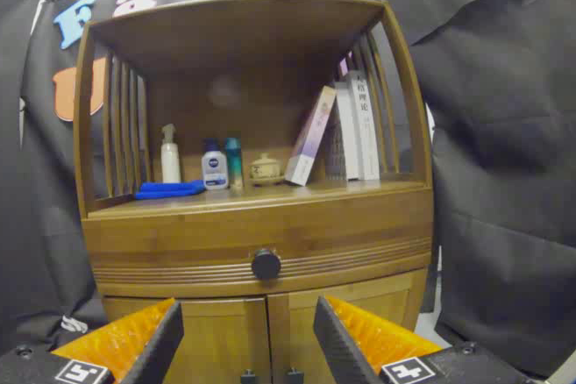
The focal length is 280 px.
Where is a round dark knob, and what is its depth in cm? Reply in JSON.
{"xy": [266, 262], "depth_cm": 34.7}
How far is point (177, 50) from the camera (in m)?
0.563
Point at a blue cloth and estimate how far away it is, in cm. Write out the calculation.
Pixel: (153, 189)
Opposite edges: (137, 191), (204, 187)
Apparent size = sqrt((204 - 137)**2 + (191 - 187)**2) = 67 px
Actual size ~ 15.1 cm
Depth = focal length * actual size / apparent size = 280 * 15.1 / 67 = 63.1 cm
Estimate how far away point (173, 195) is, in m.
0.591
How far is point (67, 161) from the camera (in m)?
1.047
